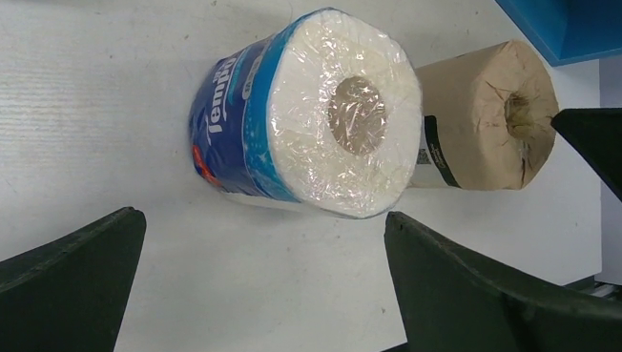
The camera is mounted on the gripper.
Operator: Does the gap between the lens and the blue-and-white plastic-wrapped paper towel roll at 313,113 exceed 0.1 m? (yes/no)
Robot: Yes
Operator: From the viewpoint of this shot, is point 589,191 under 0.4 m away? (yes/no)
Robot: No
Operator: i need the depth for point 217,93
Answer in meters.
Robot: Around 0.240 m.
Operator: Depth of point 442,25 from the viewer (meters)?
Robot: Looks like 0.433 m.
